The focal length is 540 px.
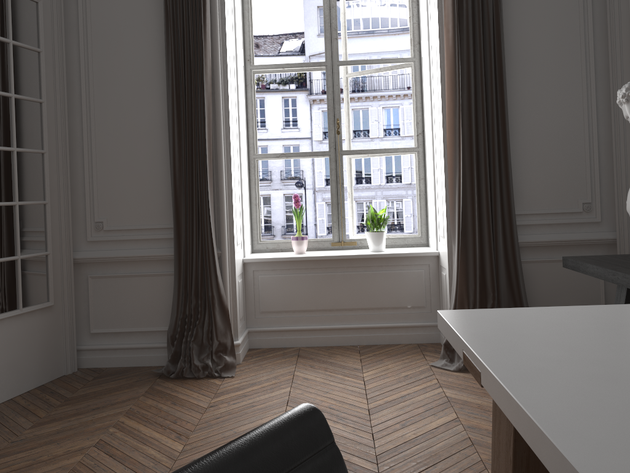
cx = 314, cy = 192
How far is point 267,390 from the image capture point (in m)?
3.23

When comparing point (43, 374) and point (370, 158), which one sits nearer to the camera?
point (43, 374)

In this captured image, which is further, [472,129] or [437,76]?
[437,76]

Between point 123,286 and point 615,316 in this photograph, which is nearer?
point 615,316

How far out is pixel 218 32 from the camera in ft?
12.4

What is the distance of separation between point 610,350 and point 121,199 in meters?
3.30

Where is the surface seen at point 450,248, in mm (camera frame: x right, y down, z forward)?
(935, 387, 3749)

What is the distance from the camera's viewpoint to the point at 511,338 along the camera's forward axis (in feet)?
4.74

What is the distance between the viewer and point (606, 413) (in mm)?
949

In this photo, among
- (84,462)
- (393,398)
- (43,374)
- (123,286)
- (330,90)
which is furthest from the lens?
(330,90)

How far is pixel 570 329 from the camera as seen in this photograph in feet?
4.96

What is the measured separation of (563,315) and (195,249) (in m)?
2.58

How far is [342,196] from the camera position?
175 inches

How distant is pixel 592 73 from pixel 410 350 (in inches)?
90.9

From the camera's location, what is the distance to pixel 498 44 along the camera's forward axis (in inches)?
143

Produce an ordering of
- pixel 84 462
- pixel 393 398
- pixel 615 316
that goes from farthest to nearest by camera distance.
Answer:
pixel 393 398
pixel 84 462
pixel 615 316

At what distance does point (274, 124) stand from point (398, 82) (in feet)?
5.76

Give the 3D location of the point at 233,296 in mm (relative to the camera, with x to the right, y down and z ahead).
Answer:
(-570, 728, 3801)

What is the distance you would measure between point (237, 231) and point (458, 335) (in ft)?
8.59

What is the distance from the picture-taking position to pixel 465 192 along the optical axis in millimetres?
3644

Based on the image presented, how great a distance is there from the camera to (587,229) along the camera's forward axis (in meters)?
3.73

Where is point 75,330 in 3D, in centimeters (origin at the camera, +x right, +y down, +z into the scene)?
(-165, 95, 375)

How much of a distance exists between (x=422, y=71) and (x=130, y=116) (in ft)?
7.53
